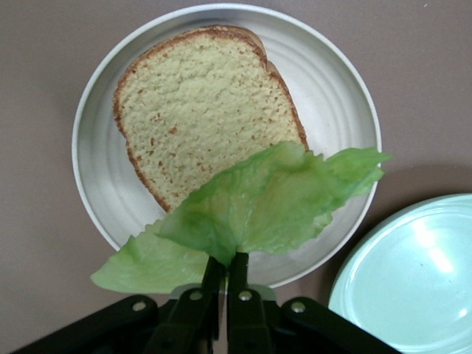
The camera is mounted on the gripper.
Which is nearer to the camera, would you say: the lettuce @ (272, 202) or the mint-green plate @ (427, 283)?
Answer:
That would be the lettuce.
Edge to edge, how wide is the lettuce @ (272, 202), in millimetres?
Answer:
Probably around 39 millimetres.
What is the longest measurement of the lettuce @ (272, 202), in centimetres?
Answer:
14.3 centimetres, roughly.
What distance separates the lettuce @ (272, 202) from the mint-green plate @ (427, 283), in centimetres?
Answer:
It's about 21.2 centimetres.
